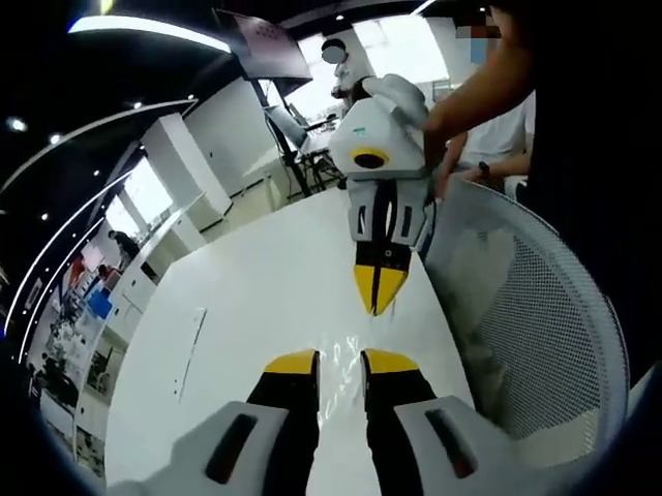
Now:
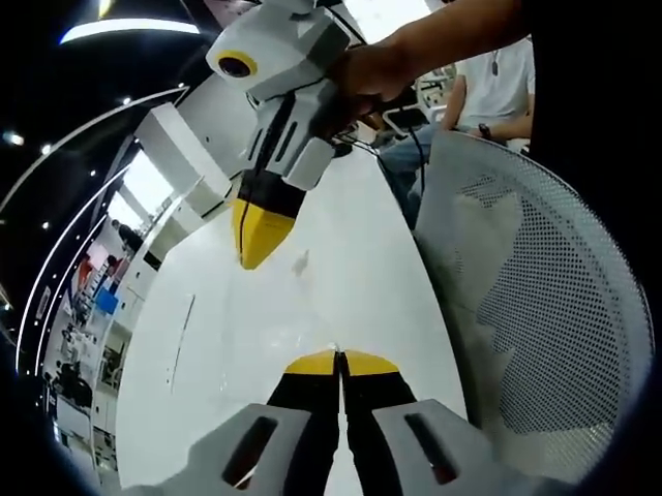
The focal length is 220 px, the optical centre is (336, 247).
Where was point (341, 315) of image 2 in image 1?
[363, 334]
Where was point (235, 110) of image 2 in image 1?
[240, 128]
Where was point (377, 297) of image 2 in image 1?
[393, 318]
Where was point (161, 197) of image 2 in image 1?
[160, 208]
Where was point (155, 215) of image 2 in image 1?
[153, 225]
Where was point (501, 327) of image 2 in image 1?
[498, 338]
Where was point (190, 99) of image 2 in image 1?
[198, 112]
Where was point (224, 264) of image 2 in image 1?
[239, 283]
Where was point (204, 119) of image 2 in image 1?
[209, 134]
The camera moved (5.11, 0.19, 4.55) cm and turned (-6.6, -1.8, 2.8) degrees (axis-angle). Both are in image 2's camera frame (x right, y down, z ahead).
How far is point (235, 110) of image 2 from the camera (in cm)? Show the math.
In image 1: (240, 128)
Lens distortion: too large to triangulate
Depth ~ 341.9 cm
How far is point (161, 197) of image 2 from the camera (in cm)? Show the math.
In image 1: (160, 208)
Lens distortion: too large to triangulate
Depth ~ 357.4 cm
